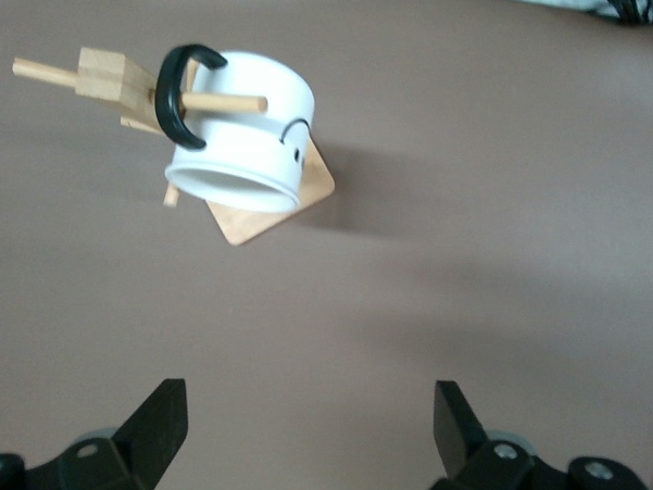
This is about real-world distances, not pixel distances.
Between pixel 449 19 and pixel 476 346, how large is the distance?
0.42m

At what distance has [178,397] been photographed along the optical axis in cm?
14.4

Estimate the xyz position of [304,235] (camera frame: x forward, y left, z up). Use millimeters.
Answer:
(560, 29, 13)

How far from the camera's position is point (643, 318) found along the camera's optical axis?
1.726 ft

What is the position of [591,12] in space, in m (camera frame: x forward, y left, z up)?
(0.521, -0.337, 0.295)

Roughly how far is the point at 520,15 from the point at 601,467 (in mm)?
581

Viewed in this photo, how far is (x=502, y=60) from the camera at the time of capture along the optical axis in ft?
1.74

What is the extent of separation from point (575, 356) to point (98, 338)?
2.111 ft

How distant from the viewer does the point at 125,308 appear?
58.5cm

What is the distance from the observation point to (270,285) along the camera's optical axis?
0.57 m

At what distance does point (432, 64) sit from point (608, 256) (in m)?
0.34

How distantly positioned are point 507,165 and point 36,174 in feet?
2.09

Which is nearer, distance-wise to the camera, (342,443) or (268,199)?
(268,199)

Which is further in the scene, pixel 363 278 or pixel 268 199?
pixel 363 278

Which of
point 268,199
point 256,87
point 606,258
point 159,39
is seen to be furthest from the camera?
point 159,39

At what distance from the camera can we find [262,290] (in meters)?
0.57

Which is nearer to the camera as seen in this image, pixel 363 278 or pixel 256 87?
pixel 256 87

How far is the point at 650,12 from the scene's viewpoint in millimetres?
507

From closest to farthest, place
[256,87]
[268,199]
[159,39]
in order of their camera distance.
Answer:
[256,87] → [268,199] → [159,39]

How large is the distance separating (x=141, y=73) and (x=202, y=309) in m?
0.39

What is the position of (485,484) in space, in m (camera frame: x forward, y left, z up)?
(0.089, -0.034, -0.051)

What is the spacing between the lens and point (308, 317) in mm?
564

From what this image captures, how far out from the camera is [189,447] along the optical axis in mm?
585
